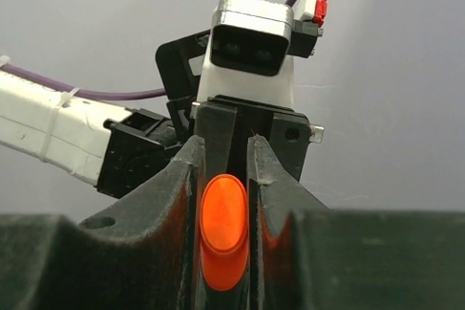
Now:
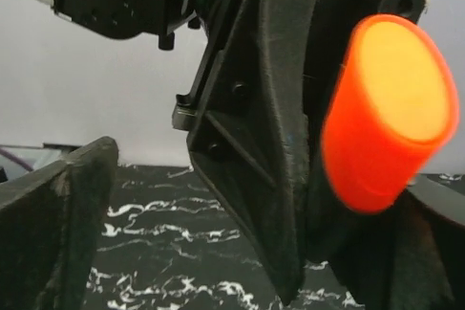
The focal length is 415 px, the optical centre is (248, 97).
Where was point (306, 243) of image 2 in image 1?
moved
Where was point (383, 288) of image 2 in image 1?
on the gripper
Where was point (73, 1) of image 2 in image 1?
moved
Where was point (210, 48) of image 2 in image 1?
moved
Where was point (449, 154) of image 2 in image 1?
hidden
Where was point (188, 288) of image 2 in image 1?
out of view
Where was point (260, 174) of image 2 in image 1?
moved
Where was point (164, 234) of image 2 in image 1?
out of view
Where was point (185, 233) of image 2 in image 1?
out of view
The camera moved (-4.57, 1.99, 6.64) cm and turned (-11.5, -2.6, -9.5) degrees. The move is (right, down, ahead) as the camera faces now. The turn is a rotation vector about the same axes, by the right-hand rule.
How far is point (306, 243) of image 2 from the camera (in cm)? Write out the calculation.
Match in image 1: it moved, so can't triangulate
Depth: about 13.2 cm
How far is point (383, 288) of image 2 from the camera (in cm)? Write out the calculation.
Match in image 1: it moves with the camera, so can't triangulate
Depth: about 10.4 cm
